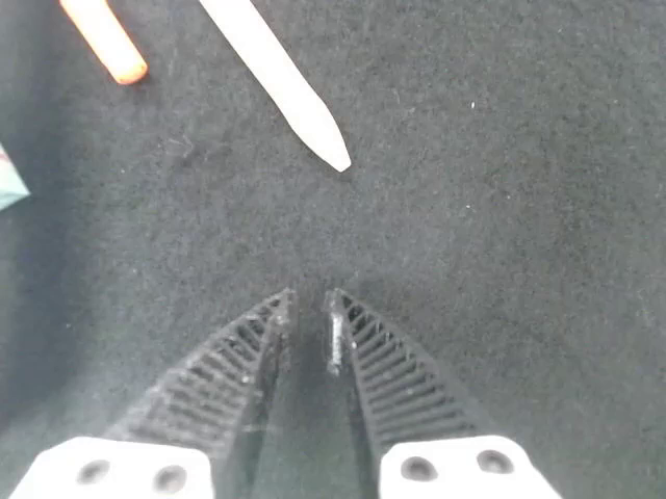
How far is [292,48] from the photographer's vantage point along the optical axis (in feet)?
0.523

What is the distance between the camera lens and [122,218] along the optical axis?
0.490 feet

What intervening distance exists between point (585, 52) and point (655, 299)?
0.308ft

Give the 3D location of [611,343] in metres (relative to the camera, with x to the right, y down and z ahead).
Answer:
(0.101, 0.035, 0.167)

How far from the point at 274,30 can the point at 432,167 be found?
2.79 inches

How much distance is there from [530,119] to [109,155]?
144 millimetres

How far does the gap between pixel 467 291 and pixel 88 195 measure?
0.127m

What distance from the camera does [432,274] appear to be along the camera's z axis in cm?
16.0

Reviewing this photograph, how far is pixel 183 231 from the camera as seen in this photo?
0.152 m

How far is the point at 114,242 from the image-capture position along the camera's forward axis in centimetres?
14.9

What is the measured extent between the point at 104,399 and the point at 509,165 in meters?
0.154

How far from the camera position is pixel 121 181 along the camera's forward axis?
0.150 m

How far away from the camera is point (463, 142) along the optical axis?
165mm

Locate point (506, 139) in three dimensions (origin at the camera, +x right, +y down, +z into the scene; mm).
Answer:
(64, -37, 167)

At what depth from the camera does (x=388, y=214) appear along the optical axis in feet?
0.524

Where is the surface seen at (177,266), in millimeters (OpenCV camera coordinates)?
(-47, 7, 151)

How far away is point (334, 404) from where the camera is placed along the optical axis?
0.154 meters

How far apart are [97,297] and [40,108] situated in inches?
2.42
